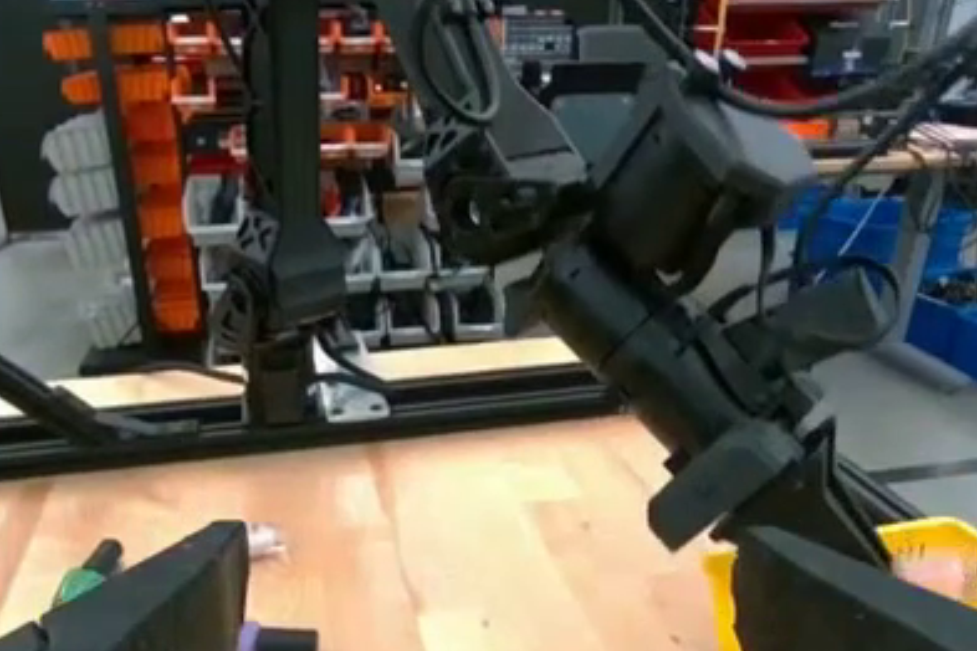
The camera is 31.2 centimetres above the table.
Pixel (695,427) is 13.8 centimetres above the table.
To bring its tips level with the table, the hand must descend 24.4 centimetres.
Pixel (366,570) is 0.0 centimetres above the table.
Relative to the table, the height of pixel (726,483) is 14.8 centimetres.
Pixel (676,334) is 17.3 centimetres above the table.
